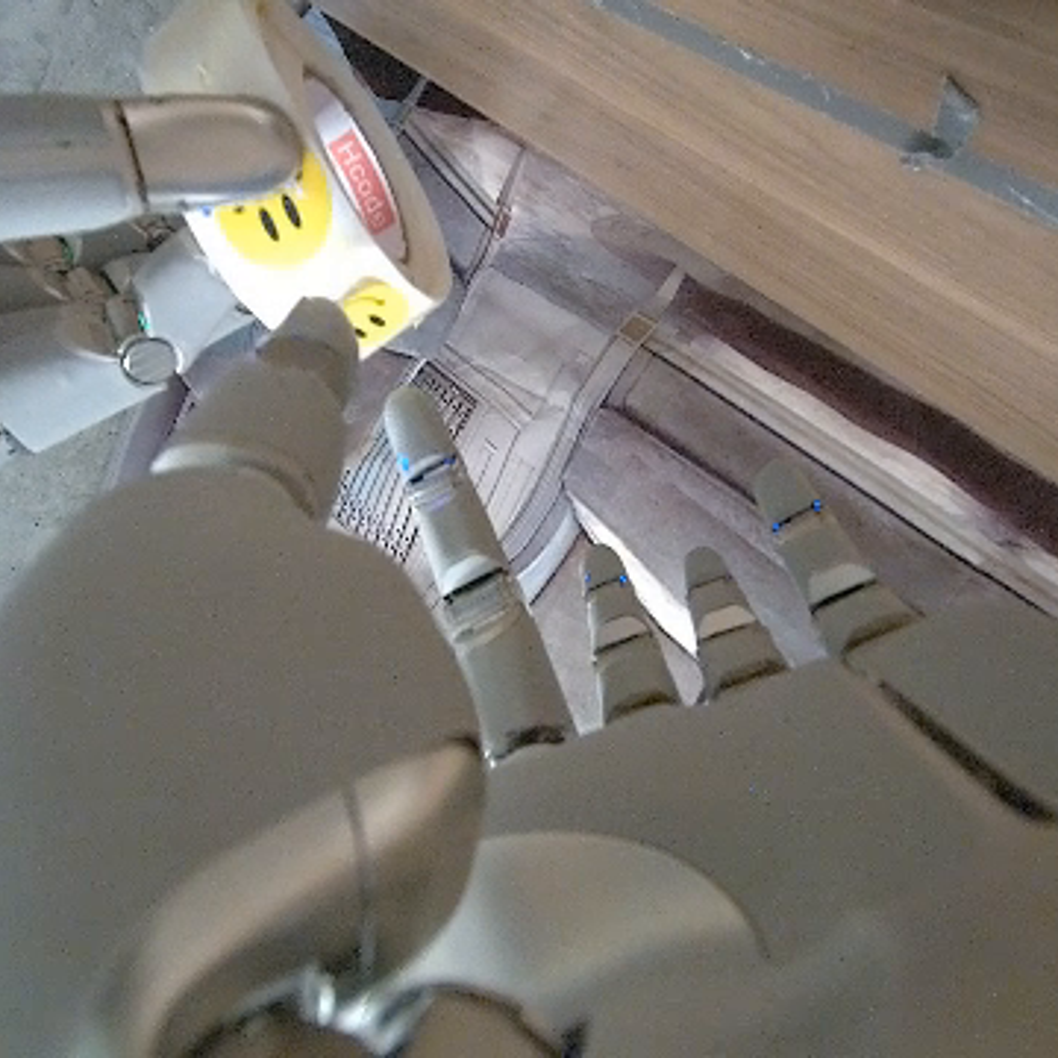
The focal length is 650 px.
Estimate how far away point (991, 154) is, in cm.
20.7
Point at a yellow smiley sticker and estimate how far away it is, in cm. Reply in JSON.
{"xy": [274, 230], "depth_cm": 14.2}
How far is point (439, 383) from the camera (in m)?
0.657
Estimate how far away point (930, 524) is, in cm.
43.8
